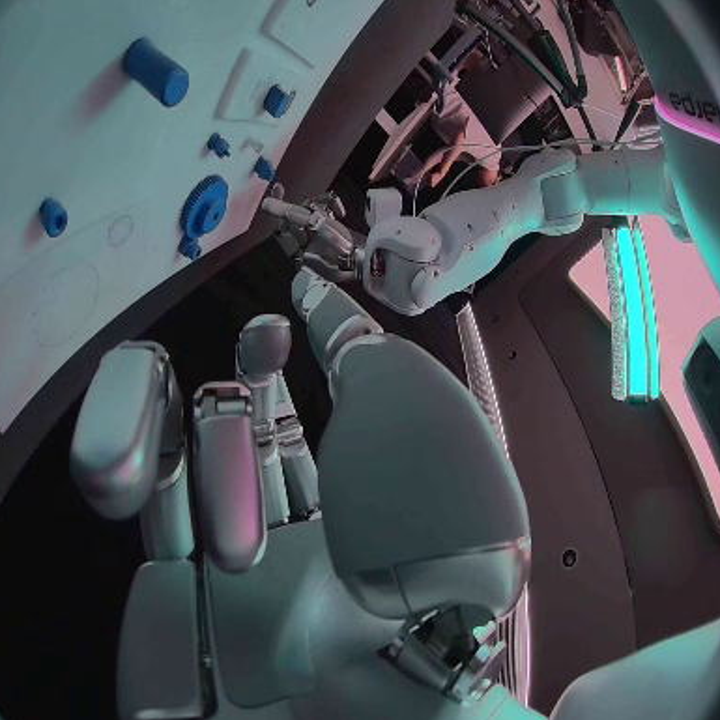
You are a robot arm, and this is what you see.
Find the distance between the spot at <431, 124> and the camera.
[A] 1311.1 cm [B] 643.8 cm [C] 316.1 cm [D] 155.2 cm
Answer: D
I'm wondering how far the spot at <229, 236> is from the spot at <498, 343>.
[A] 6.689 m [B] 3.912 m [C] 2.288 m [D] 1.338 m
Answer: C
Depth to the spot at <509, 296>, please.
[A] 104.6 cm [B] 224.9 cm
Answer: B
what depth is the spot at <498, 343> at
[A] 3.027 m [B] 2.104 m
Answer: B
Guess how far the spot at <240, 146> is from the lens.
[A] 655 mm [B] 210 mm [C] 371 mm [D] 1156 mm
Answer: B
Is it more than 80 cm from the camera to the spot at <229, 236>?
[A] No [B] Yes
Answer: A
